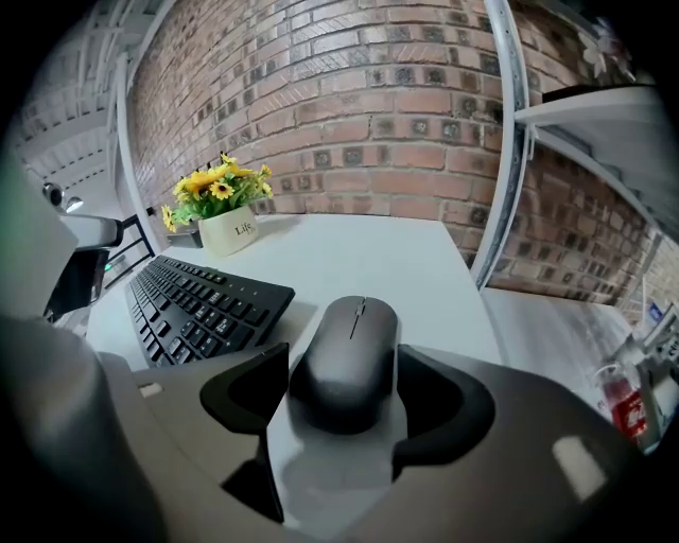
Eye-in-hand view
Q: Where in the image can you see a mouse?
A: (349,325)
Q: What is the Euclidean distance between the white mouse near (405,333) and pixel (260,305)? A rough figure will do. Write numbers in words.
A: not in view
